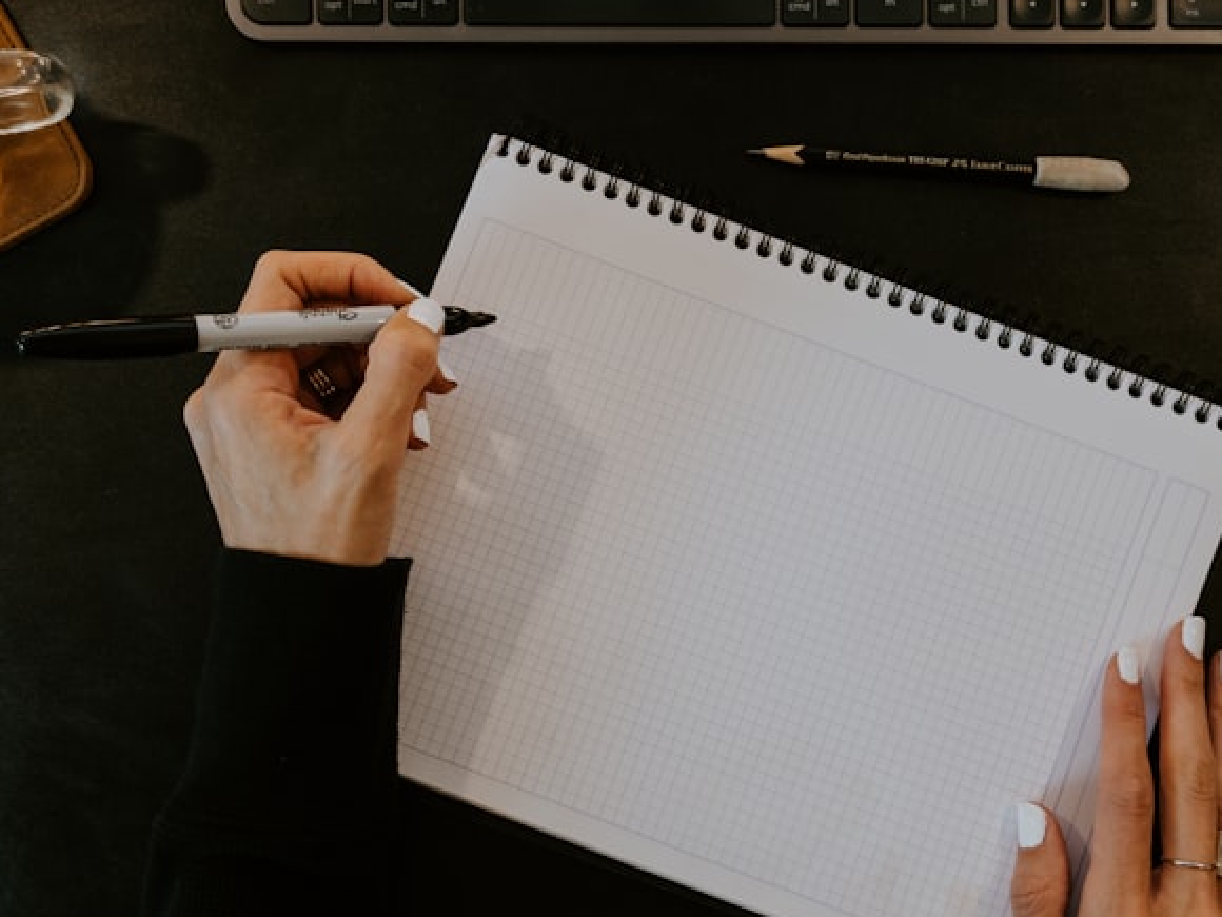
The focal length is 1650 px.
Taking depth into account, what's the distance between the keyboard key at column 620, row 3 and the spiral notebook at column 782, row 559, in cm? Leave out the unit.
21.0
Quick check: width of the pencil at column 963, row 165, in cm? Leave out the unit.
0.8
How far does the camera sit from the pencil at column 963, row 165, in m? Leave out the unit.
0.605
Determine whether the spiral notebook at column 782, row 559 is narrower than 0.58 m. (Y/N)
Y
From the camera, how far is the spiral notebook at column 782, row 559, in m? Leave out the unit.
0.599
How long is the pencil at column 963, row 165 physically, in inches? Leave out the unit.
5.5
